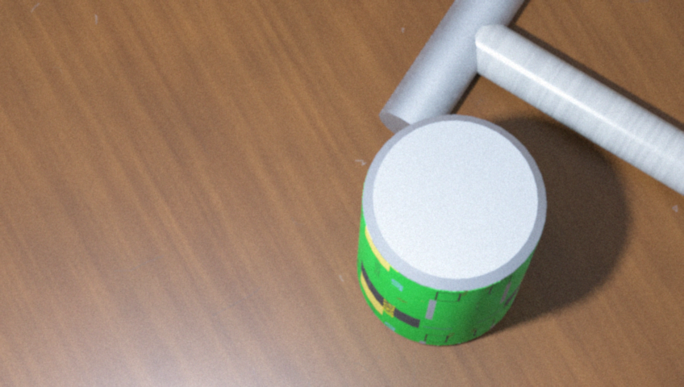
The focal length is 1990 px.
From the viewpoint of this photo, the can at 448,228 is 79.3 centimeters away.
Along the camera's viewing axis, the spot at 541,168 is 91.6 centimeters out.
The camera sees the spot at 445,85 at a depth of 90.0 centimeters.
